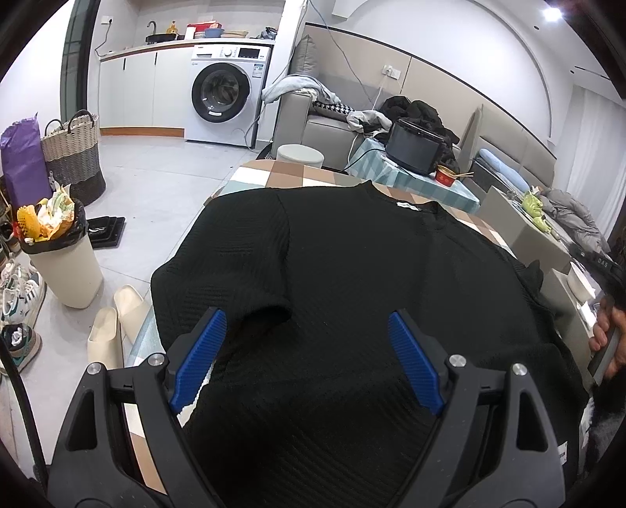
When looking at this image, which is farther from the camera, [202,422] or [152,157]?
[152,157]

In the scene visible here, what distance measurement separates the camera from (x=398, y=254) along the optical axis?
0.362 metres

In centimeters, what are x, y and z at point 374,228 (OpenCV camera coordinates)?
(12.1, -3.7, 40.3)

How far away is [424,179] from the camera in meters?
1.150

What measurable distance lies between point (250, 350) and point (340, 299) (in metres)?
0.120

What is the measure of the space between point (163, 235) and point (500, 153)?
142.87 inches

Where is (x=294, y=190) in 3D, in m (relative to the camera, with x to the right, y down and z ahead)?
(-0.019, -0.112, 0.451)

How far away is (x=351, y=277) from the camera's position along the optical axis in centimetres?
30.6

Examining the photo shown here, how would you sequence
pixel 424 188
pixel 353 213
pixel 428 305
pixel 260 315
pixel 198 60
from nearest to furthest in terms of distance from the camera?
pixel 260 315 → pixel 428 305 → pixel 353 213 → pixel 424 188 → pixel 198 60

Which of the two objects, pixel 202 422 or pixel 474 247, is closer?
pixel 202 422

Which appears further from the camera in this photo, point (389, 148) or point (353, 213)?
point (389, 148)

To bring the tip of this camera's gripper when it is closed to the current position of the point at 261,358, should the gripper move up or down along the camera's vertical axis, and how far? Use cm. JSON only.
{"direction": "down", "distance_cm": 6.3}

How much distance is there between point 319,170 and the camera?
562 mm

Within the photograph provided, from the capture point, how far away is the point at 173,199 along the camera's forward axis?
1.290 meters

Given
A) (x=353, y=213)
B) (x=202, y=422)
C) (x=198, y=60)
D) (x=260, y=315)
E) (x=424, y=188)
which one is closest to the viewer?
(x=202, y=422)

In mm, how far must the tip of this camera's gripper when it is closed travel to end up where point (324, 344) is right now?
112

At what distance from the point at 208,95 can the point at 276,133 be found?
2.665 ft

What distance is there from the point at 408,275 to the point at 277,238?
19.4cm

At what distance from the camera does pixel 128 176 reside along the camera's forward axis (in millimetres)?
1393

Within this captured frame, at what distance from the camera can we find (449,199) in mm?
1182

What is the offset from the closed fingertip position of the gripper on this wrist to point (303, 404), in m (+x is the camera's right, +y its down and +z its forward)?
(-0.001, 0.084, 0.028)

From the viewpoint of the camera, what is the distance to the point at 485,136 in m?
2.135

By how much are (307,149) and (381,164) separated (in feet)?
2.002

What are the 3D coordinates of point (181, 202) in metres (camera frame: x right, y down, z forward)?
(-0.726, -0.281, 1.285)

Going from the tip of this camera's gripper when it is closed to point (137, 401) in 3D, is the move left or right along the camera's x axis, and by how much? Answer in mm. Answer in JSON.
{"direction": "left", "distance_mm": 49}

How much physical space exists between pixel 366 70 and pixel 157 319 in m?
2.738

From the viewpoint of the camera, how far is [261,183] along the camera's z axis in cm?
45.2
